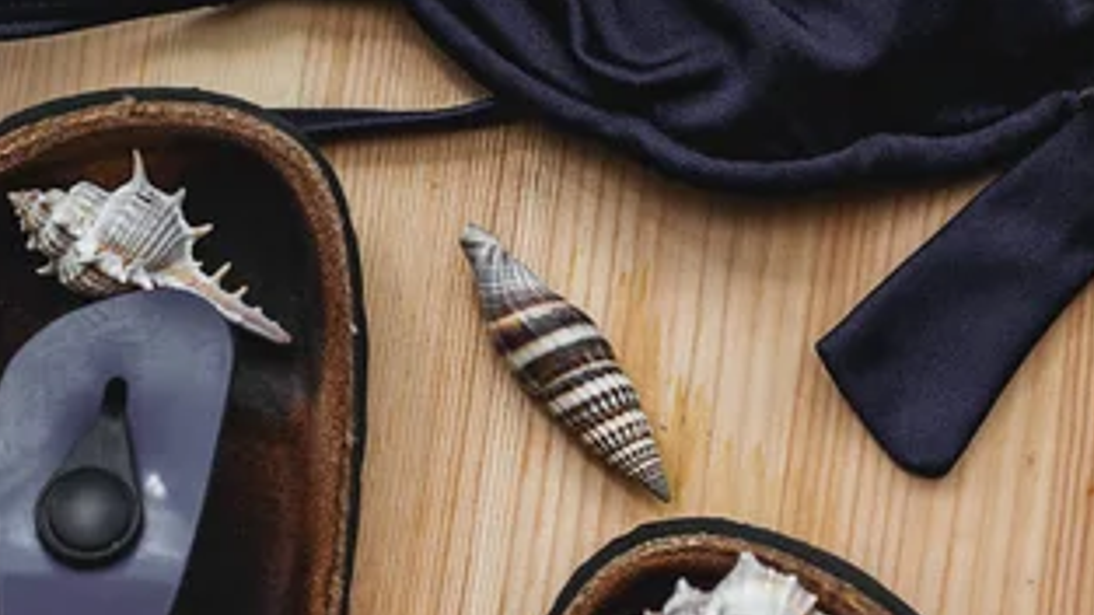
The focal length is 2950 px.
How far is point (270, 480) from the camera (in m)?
0.465
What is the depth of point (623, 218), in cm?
47.9
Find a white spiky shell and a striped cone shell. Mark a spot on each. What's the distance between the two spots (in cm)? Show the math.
White spiky shell: pixel (131, 246), depth ≈ 45.4 cm
Striped cone shell: pixel (564, 365), depth ≈ 46.5 cm
Offset across the image ≈ 6.9 cm
Depth offset = 46.5 − 45.4 = 1.1 cm
Total distance = √(offset across the image² + depth offset²) = √(6.9² + 1.1²) = 7.0 cm
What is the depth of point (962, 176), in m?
0.478
